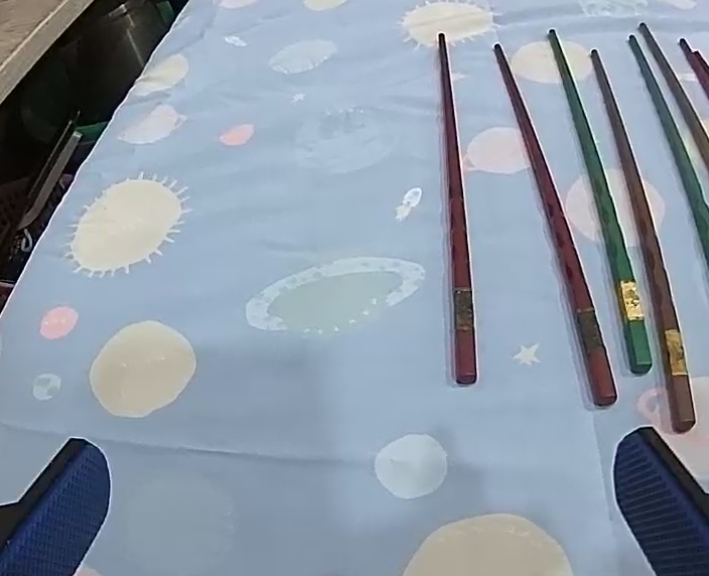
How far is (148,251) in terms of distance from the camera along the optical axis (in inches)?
11.52

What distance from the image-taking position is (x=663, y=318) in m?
0.22

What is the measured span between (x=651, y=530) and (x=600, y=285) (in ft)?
0.52

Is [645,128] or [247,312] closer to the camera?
[247,312]

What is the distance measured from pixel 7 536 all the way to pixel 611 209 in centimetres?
25.7

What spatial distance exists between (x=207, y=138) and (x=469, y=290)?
0.18 m

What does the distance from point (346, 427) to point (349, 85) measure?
0.700 feet

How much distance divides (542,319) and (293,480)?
0.370 feet

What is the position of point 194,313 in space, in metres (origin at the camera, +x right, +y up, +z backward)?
(-0.070, -0.012, -0.265)

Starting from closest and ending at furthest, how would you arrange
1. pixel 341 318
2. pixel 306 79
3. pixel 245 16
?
1. pixel 341 318
2. pixel 306 79
3. pixel 245 16

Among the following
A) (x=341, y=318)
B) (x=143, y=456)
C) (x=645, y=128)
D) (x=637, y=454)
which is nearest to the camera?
(x=637, y=454)

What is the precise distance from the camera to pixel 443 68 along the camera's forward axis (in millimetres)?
345

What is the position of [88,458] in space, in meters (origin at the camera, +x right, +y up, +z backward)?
(-0.049, -0.032, -0.104)

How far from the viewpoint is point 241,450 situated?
222 millimetres

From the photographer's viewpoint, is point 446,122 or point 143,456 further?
point 446,122

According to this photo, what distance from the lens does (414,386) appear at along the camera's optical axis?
228 millimetres

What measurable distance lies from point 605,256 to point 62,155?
59.4 cm

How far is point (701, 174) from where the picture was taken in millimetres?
266

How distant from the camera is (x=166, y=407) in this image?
238mm

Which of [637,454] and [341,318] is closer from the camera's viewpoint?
[637,454]

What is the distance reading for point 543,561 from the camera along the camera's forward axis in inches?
7.08

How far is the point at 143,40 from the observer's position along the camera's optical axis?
0.69 meters

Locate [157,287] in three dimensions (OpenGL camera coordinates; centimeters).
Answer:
(-9.1, 0.0, -27.8)
